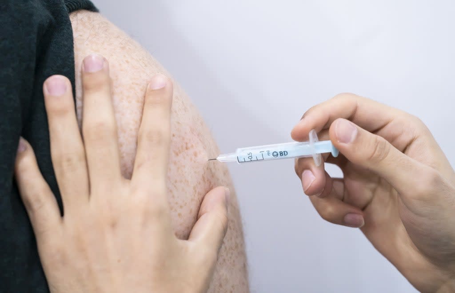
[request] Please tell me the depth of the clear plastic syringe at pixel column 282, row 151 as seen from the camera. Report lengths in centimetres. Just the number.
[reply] 40.2
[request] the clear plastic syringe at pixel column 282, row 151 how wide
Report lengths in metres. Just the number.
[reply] 0.009
